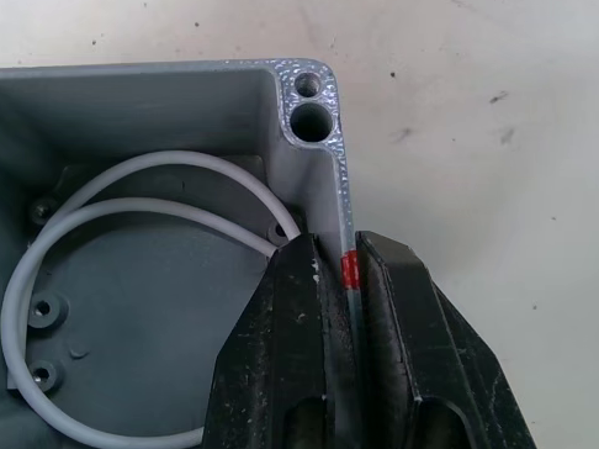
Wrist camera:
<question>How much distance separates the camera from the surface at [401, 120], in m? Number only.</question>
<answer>0.126</answer>
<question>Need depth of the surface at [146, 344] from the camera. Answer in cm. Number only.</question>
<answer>10.7</answer>
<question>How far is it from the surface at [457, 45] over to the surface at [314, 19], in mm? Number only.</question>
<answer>40</answer>
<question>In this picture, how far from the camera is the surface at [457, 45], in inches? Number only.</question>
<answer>5.3</answer>
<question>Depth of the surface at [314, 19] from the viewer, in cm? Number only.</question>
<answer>13.1</answer>
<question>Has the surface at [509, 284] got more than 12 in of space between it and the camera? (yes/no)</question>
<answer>no</answer>
